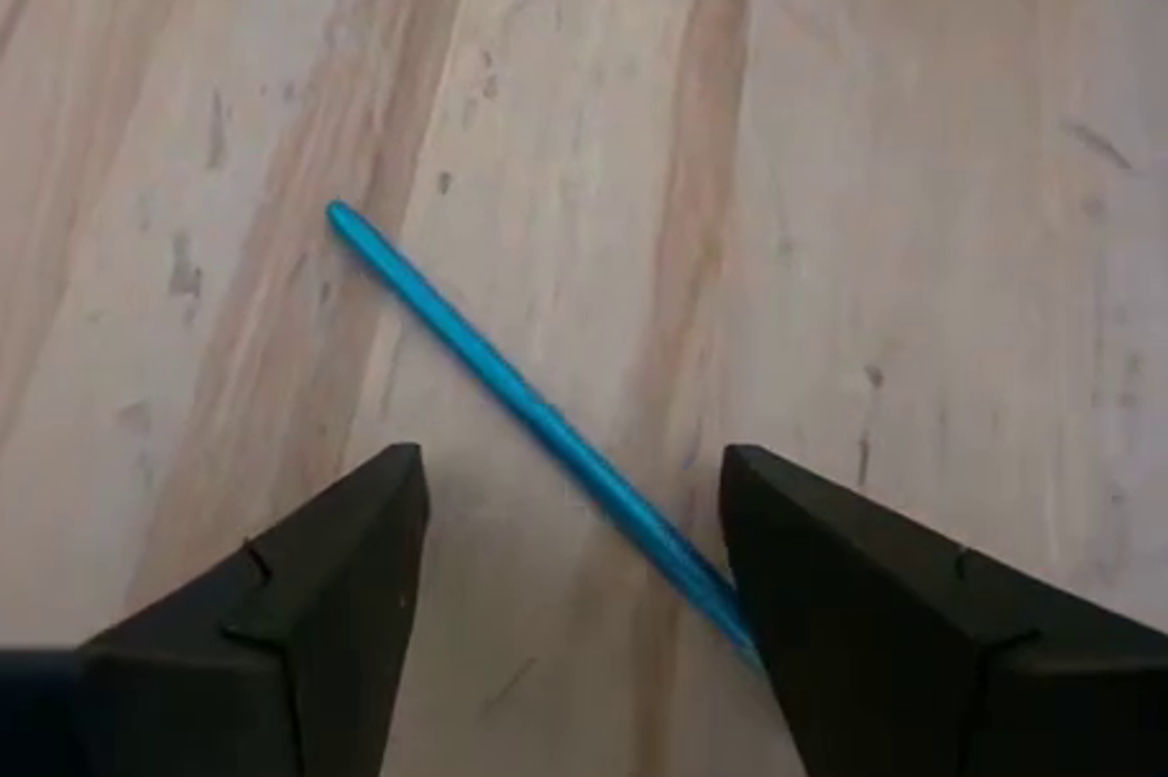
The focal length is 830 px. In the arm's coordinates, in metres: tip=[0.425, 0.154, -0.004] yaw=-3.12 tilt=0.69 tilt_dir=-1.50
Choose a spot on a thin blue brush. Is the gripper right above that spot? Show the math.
Thin blue brush: at (509, 394)
Where the gripper would land: (566, 476)
Offset right in the picture: about -0.008 m
Offset up in the picture: about 0.011 m
Picture right, in the arm's axes = (cos(yaw), sin(yaw)) = (cos(-3.12), sin(-3.12)) = (-1.000, -0.022)
Picture up, in the arm's axes = (-sin(yaw), cos(yaw)) = (0.022, -1.000)
Move = offset right * picture right + offset up * picture up = -0.008 * (-1.000, -0.022) + 0.011 * (0.022, -1.000) = (0.008, -0.011) m
Goal = tip + move = (0.425, 0.154) + (0.008, -0.011) = (0.433, 0.143) m
Distance to move = sqrt(0.008^2 + (-0.011)^2) = 0.014 m
Lined up (within 0.02 m)? 0.014 < 0.02, so yes
